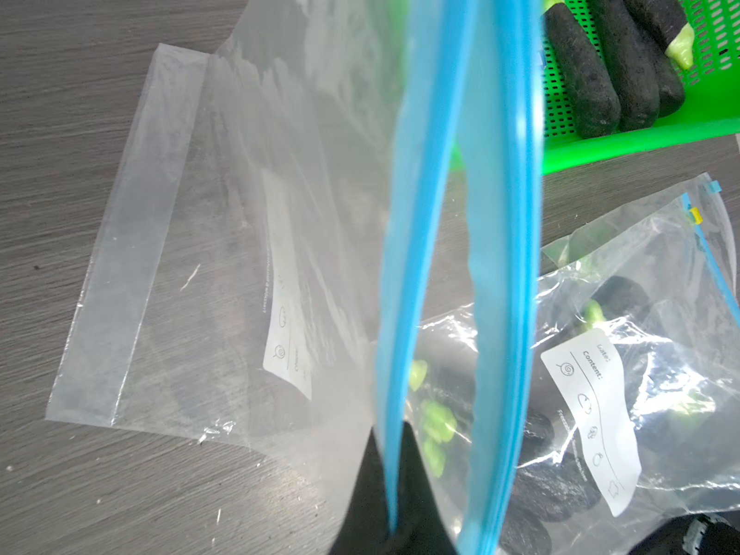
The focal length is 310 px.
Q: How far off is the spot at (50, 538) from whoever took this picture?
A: The spot at (50, 538) sits about 223 mm away.
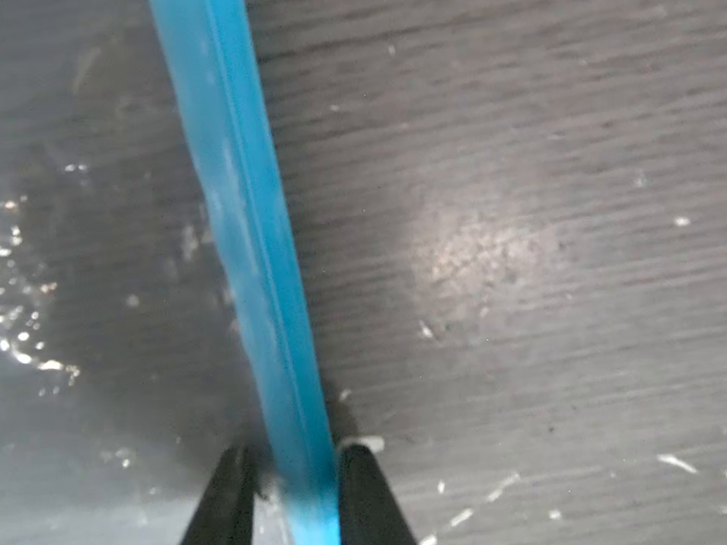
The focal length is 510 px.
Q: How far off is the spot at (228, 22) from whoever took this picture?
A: The spot at (228, 22) sits about 59 mm away.
